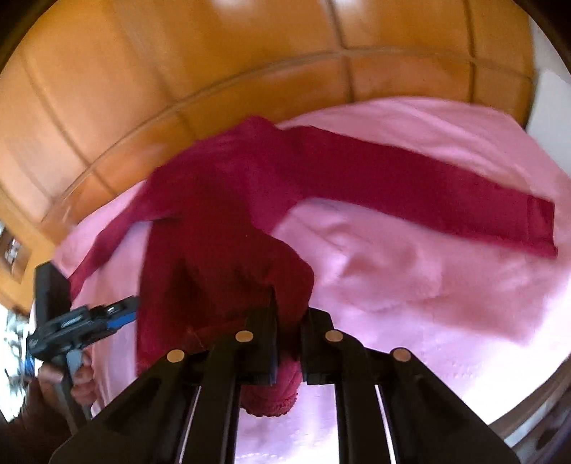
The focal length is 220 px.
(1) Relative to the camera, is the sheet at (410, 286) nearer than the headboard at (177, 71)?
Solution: yep
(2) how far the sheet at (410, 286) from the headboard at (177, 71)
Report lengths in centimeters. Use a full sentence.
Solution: Taking depth into account, the sheet at (410, 286) and the headboard at (177, 71) are 59.0 cm apart.
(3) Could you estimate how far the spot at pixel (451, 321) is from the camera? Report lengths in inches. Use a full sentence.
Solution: The z-distance from the camera to the spot at pixel (451, 321) is 6.3 in.
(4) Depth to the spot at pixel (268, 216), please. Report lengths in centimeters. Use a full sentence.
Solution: The spot at pixel (268, 216) sits 28.2 cm from the camera.
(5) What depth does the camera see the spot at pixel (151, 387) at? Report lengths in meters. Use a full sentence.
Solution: Looking through the camera, the spot at pixel (151, 387) is about 0.048 m away.
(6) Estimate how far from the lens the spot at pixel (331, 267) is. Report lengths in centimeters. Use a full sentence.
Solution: The camera sees the spot at pixel (331, 267) at a depth of 22.9 cm.
